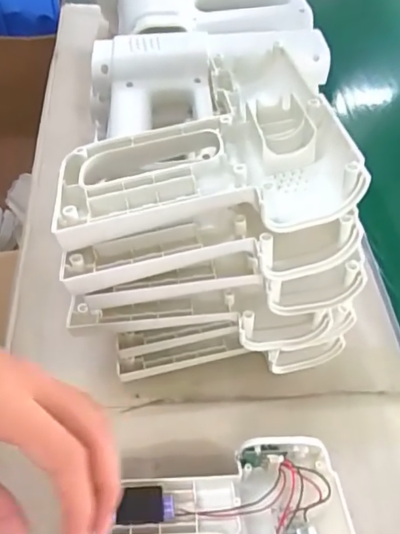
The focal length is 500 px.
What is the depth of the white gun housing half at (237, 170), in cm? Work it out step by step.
Edge pixels: (64, 250), (329, 108)
Real span ≈ 21.0 cm
Apparent span = √((329 − 64)² + (250 − 108)²) = 301 px
Depth = focal length × real span / apparent span = 500 × 21.0 / 301 = 34.9 cm
